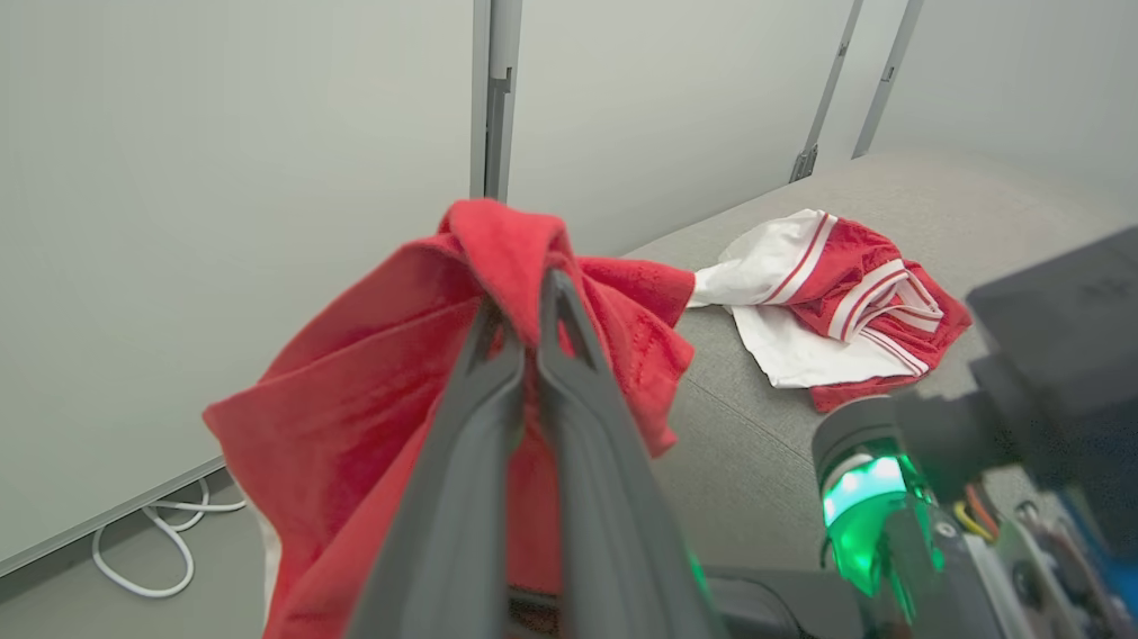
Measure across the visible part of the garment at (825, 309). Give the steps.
Real size: about 15.8 cm
Edges: (765, 372), (891, 242)
Apparent size = sqrt((891 - 765)^2 + (372 - 242)^2) = 181 px
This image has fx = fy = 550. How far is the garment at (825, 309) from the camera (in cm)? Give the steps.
Depth = focal length * real size / apparent size = 550 * 15.8 / 181 = 48.0 cm
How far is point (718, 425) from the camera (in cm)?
45.2
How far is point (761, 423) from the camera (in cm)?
43.7
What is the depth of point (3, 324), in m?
0.461
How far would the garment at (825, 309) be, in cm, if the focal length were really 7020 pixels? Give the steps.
Depth = focal length * real size / apparent size = 7020 * 15.8 / 181 = 612.8 cm
